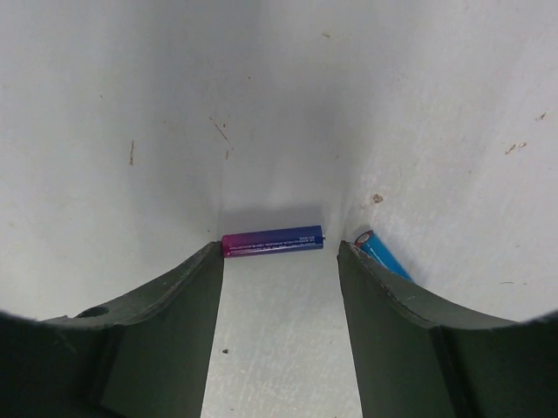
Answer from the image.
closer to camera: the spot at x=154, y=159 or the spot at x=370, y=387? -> spot at x=370, y=387
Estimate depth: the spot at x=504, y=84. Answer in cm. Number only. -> 13.0
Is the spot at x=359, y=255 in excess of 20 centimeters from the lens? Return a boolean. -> False
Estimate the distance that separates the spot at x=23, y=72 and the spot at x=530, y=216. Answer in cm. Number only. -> 21.8
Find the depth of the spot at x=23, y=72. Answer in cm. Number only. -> 13.4
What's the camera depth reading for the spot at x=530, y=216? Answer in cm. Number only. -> 14.5
